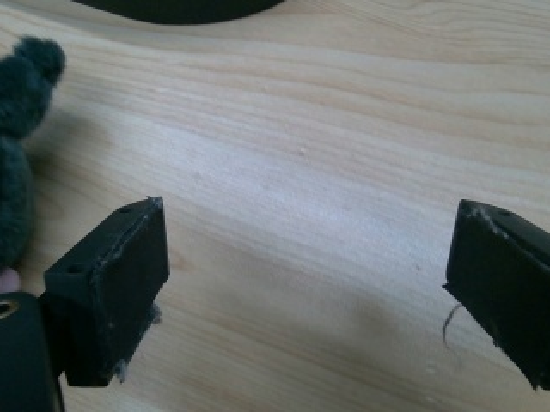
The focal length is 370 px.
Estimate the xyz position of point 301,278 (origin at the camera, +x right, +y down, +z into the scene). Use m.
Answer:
(0.009, 0.025, 0.126)

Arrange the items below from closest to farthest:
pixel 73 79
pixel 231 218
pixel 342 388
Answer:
1. pixel 342 388
2. pixel 231 218
3. pixel 73 79

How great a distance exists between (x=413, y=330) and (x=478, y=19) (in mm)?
148

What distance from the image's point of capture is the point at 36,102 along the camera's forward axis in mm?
115

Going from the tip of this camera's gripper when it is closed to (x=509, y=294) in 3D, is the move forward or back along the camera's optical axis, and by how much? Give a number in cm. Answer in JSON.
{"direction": "back", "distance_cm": 3.8}

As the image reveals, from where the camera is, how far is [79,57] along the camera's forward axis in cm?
16.1

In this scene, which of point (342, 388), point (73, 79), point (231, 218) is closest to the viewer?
point (342, 388)

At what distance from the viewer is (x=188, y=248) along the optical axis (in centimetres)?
12.9

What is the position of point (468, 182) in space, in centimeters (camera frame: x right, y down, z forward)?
(7.3, -0.9, 14.1)

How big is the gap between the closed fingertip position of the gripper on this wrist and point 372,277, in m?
0.03

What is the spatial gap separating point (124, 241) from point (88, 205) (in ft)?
0.23

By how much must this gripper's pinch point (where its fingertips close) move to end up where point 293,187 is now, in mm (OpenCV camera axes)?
(-2, -13, 26)

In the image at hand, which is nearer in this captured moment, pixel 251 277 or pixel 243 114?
pixel 251 277

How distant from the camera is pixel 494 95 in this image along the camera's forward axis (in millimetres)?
157

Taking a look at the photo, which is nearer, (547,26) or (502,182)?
(502,182)

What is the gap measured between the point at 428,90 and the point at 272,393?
0.436 ft

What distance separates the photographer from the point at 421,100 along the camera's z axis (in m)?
0.15

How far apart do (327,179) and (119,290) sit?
0.291 ft

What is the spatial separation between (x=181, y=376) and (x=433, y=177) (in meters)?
0.11

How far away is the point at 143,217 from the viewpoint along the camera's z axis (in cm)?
8.5

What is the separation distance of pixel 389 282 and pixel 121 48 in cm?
14.7

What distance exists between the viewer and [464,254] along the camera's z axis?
8.7 cm

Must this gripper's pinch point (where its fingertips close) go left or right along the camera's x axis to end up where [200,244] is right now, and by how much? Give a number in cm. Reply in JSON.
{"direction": "left", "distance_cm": 3.5}

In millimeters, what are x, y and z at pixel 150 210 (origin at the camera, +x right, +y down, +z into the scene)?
(-29, 1, 89)

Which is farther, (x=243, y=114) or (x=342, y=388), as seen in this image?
(x=243, y=114)

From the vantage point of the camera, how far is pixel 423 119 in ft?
0.50

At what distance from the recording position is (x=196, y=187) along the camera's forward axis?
0.14 m
